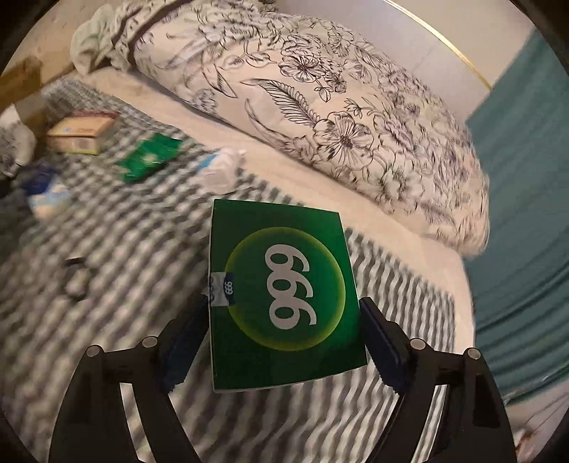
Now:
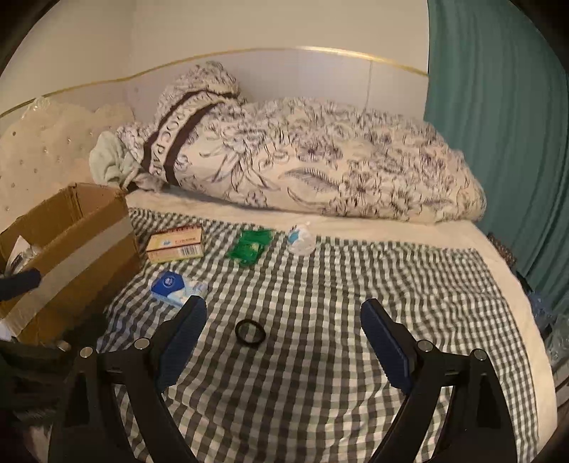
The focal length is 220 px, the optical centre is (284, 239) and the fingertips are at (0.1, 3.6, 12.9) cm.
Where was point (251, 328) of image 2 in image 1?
[78, 274]
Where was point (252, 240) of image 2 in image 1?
[151, 149]
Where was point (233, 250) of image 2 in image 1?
[129, 156]
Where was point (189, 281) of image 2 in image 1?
[59, 184]
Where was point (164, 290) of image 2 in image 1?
[31, 189]
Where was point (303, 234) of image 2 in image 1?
[220, 162]
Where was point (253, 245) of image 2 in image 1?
[147, 157]
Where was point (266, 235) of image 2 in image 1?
[172, 147]
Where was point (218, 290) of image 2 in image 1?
[81, 206]
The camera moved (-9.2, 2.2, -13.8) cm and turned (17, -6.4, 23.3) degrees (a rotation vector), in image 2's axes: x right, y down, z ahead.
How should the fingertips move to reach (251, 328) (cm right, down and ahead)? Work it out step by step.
Same point in image 1: (78, 274)
Lens distortion: too large to triangulate
Estimated depth: about 26.1 cm
Right of the camera: about -4.1 cm
Down from the camera: about 11.3 cm
Offset = (right, down, depth) - fingertips = (-4.1, 11.3, 26.1) - (0.1, 3.6, 12.9) = (-4.2, 7.7, 13.2) cm
Between the fingers? no
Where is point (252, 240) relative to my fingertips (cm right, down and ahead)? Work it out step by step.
Same point in image 1: (151, 149)
Lens distortion: too large to triangulate
Estimated depth: about 37.2 cm
Right of the camera = (x - centre x) * depth / focal length = (252 - 284) * 37.2 / 220 = -5.4 cm
Down from the camera = (y - centre y) * depth / focal length = (240 - 239) * 37.2 / 220 = 0.2 cm
Offset = (right, down, depth) - fingertips = (-5.4, 0.2, 37.2) - (0.1, 3.6, 12.9) = (-5.5, -3.4, 24.3) cm
Between the fingers? no
